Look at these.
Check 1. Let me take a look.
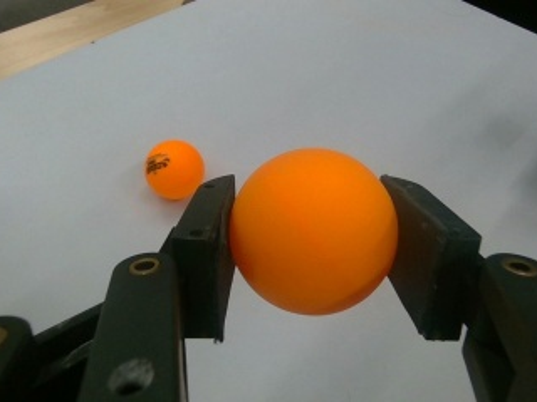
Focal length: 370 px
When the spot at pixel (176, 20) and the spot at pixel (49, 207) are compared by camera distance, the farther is the spot at pixel (176, 20).
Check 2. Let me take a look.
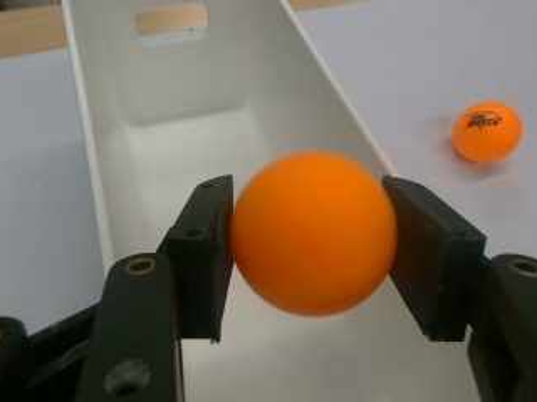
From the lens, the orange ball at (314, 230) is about 7.9 cm away.
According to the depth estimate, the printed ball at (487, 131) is 22.7 cm from the camera.
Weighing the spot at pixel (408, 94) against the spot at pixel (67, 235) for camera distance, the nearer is the spot at pixel (67, 235).
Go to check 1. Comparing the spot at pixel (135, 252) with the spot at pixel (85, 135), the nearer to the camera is the spot at pixel (135, 252).
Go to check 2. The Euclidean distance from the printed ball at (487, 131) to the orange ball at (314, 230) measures 20.2 cm.
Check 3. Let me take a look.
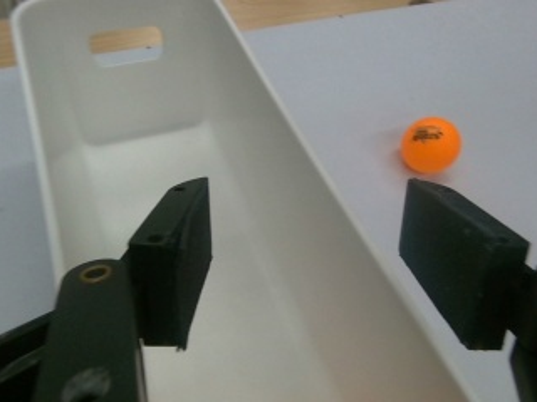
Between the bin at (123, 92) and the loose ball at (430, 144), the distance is 20.5 cm.
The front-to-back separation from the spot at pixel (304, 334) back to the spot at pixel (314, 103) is 11.1 cm.
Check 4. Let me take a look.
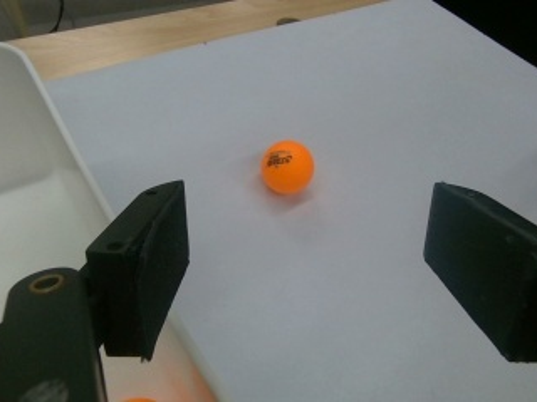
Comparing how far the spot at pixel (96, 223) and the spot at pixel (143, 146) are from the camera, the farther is the spot at pixel (143, 146).
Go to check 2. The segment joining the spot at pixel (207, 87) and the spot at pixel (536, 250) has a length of 23.2 cm.
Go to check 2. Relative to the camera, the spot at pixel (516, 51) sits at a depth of 32.8 cm.
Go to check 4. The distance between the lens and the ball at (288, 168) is 25.9 cm.
